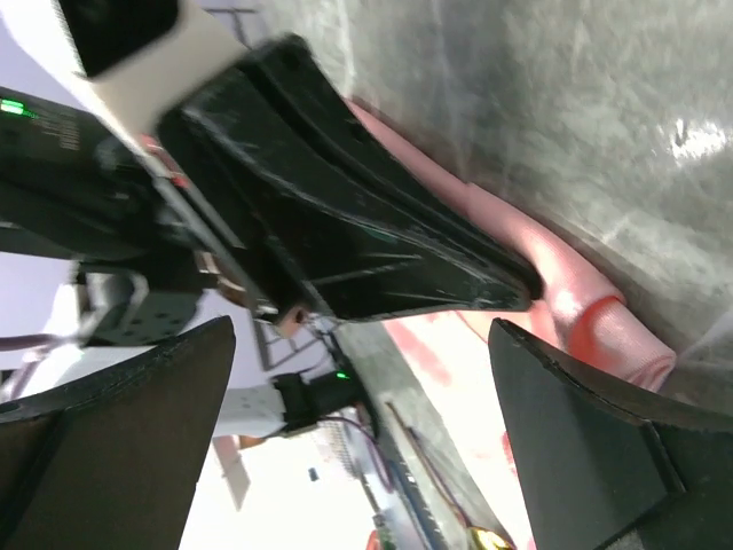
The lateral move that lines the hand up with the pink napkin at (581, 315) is 6 cm to the right.
